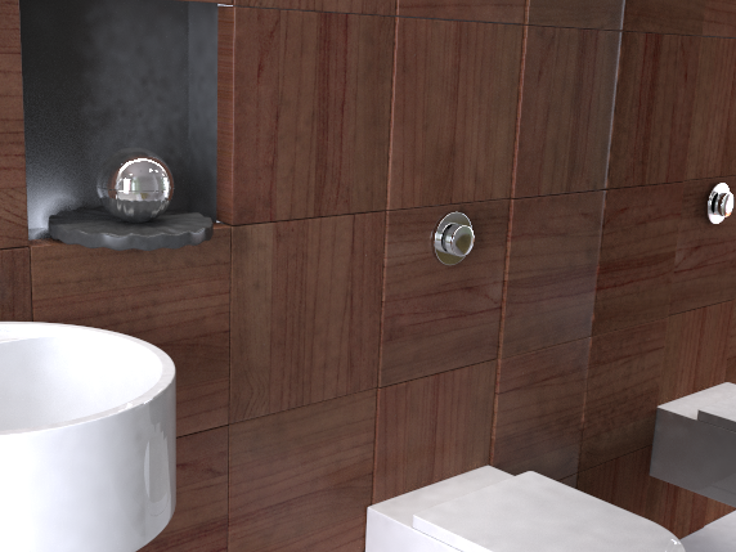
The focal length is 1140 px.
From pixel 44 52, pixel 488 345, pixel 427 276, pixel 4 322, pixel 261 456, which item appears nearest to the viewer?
pixel 4 322

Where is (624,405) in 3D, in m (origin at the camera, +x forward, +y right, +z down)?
(2.37, 0.54, 0.27)

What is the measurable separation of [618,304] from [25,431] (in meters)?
1.50

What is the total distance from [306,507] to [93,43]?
2.73ft

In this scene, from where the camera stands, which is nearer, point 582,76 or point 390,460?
point 390,460

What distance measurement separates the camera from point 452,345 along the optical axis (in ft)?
6.99

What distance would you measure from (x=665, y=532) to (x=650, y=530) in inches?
1.1

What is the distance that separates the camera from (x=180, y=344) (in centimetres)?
173

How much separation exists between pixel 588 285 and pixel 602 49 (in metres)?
0.48

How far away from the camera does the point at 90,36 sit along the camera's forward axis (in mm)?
1665

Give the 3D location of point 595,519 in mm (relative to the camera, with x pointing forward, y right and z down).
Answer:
(1980, 402, 431)

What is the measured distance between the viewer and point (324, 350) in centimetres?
192

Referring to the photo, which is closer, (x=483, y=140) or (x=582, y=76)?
(x=483, y=140)

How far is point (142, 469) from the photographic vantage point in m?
1.23

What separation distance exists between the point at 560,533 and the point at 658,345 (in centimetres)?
55

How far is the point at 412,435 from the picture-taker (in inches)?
82.9

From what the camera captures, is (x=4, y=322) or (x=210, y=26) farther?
(x=210, y=26)

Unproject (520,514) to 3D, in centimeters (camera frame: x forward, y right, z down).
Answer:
(199, 27, 42)

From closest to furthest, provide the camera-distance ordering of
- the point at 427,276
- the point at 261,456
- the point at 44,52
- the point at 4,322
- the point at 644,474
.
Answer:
the point at 4,322
the point at 44,52
the point at 261,456
the point at 427,276
the point at 644,474

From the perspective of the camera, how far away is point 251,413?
1.84 meters

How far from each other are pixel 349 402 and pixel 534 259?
51 cm

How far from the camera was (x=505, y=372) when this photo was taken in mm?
2244

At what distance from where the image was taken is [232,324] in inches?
70.2
